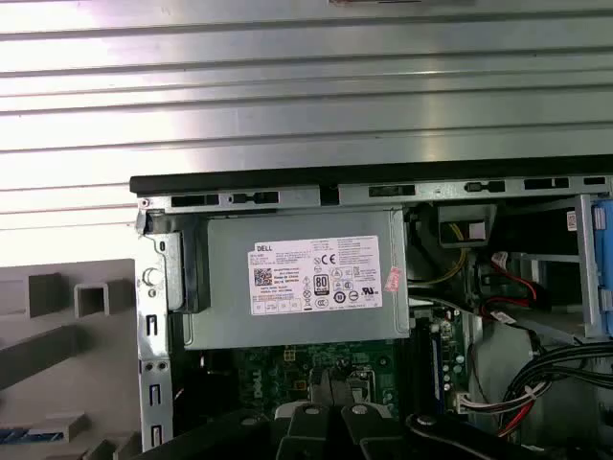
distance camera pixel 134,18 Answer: Estimated at 0.382 meters.
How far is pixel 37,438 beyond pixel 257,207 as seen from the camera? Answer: Roughly 0.125 meters.
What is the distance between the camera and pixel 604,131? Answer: 0.389 meters from the camera.
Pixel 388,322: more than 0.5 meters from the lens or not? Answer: Nope
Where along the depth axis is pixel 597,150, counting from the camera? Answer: 0.388 meters from the camera.
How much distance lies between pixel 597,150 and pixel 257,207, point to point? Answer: roughly 0.379 meters
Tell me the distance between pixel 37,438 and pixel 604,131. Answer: Looks like 0.626 meters.
